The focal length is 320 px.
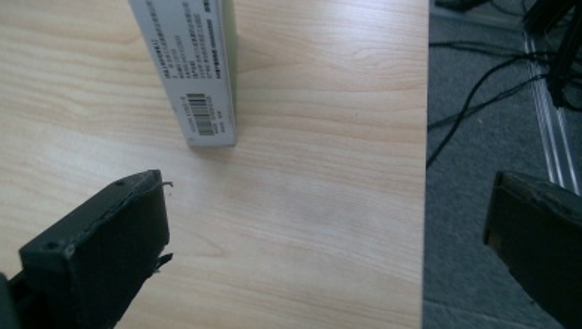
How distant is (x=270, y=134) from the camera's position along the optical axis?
0.196 metres

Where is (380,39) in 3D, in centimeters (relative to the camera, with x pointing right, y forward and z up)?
(6.6, 23.6, 9.2)

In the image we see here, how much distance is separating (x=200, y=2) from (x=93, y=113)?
129 millimetres

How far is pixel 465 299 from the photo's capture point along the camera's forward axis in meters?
0.752

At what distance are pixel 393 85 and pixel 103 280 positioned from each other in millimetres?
201

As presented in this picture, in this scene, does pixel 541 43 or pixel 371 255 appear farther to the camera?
pixel 541 43

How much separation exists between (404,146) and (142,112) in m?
0.162

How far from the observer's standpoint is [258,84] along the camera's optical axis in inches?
8.37

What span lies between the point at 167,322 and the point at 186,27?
128 mm

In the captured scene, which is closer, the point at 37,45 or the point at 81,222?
the point at 81,222

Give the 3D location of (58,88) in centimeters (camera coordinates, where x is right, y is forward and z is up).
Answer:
(-14.6, 20.4, 4.8)

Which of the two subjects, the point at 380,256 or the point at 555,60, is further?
the point at 555,60

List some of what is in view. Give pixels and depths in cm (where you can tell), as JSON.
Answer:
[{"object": "grey floor", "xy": [477, 230]}, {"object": "box", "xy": [195, 66], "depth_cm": 13.2}]

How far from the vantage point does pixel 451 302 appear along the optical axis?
748 millimetres

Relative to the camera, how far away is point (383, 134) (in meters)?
0.200

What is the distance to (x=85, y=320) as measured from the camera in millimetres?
59

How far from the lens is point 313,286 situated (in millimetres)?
159

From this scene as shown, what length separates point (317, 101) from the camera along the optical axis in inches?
8.19
